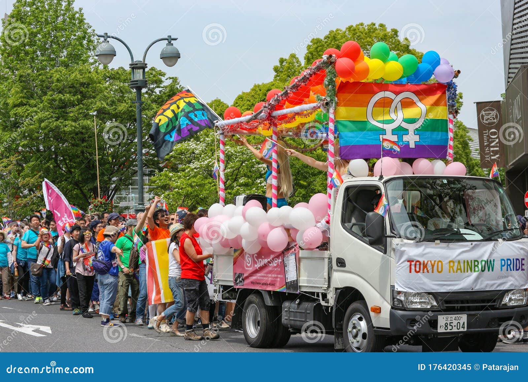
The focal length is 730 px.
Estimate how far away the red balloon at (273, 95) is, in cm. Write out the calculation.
Opposite edges: (266, 100), (280, 90)
Actual size: about 30.5 cm
Size in pixels = sqrt((280 - 266)^2 + (100 - 90)^2) = 17 px
Depth = focal length * actual size / size in pixels = 730 * 30.5 / 17 = 1309.7 cm
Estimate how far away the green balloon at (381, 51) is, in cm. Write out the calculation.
Opposite edges: (370, 48), (389, 54)
Actual size: about 27.9 cm
Size in pixels = sqrt((389 - 370)^2 + (54 - 48)^2) = 20 px
Depth = focal length * actual size / size in pixels = 730 * 27.9 / 20 = 1018.4 cm
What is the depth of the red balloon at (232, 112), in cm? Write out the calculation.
Opposite edges: (223, 114), (241, 114)
Actual size: about 32.2 cm
Size in pixels = 241 - 223 = 18 px
Depth = focal length * actual size / size in pixels = 730 * 32.2 / 18 = 1305.9 cm
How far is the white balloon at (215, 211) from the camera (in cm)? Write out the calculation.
Opposite edges: (208, 210), (222, 210)
Actual size: about 23.1 cm
Size in pixels = 222 - 208 = 14 px
Depth = focal length * actual size / size in pixels = 730 * 23.1 / 14 = 1204.5 cm
